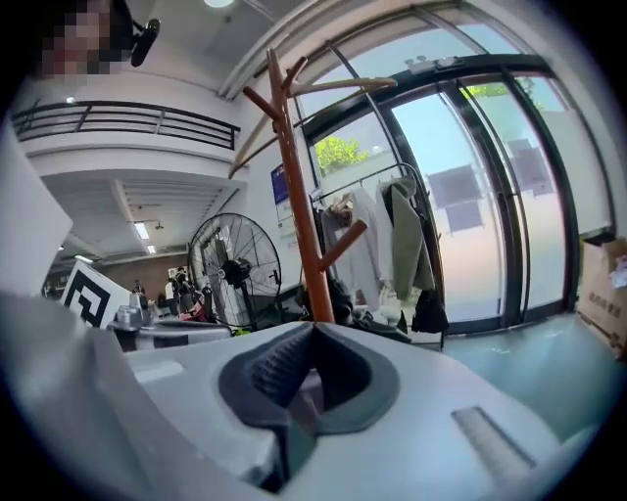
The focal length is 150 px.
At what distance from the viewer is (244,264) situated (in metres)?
0.944

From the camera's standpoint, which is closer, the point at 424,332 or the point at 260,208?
the point at 424,332

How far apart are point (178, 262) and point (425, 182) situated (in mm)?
7047

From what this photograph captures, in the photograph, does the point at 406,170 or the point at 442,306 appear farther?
the point at 406,170

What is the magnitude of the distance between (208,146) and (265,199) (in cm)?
118.8

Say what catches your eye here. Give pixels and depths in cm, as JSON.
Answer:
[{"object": "pole", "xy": [299, 196], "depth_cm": 22.0}]

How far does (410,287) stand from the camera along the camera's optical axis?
705mm

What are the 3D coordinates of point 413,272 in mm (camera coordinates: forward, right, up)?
(690, 524, -108)

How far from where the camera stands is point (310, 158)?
160.2cm

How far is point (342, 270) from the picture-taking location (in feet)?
3.575

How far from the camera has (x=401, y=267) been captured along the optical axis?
28.28 inches

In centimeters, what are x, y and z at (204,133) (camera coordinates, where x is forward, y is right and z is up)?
(167.3, -179.2, 192.9)

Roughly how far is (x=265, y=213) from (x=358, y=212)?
128.9cm

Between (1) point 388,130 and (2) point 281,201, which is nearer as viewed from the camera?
(1) point 388,130

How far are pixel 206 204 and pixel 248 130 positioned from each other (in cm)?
181.5

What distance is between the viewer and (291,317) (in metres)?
1.411

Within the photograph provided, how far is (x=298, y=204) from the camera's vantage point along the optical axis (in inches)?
8.68

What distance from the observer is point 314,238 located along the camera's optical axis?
0.220 meters
